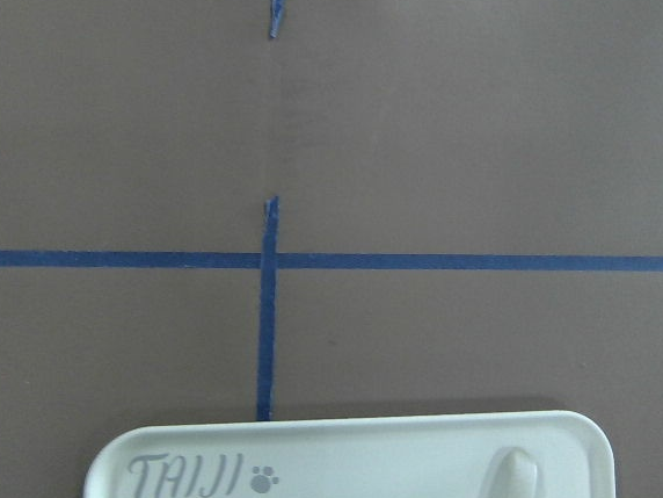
Input: More than 17 cm between the camera and the surface at (328, 441)?
Output: Yep
Input: Work out how far the surface at (212, 72) is from the camera's viewpoint.
Output: About 34.2 cm
Input: What's the distance to the surface at (128, 447) from the camera position?
Output: About 30.5 cm
Input: Not the pixel distance, the real one: how far is the surface at (166, 20) from the surface at (580, 13)?
Output: About 28.5 cm
Input: Give me the depth of the surface at (166, 20).
Output: About 34.2 cm
Input: Work out how far the surface at (157, 38) is from the camera's viewpoint.
Output: About 34.0 cm
